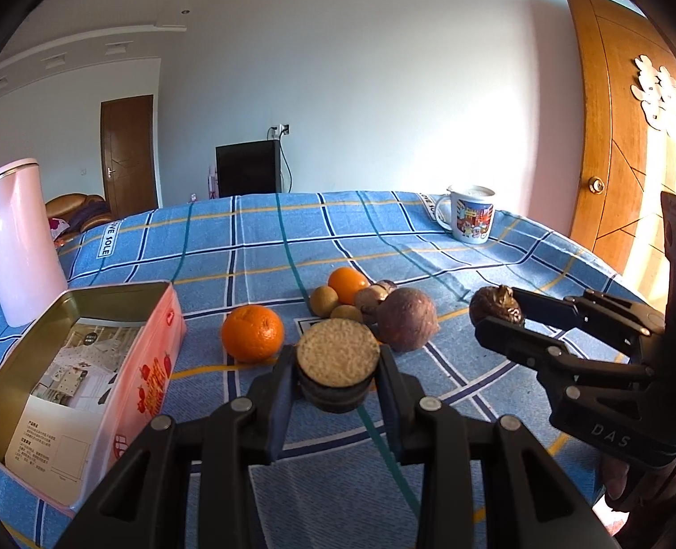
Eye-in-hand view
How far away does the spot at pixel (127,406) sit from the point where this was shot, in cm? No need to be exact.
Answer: Depth: 10 centimetres.
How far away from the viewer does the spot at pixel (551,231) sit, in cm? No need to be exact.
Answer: Roughly 39 centimetres.
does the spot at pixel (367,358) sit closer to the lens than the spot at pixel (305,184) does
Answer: yes
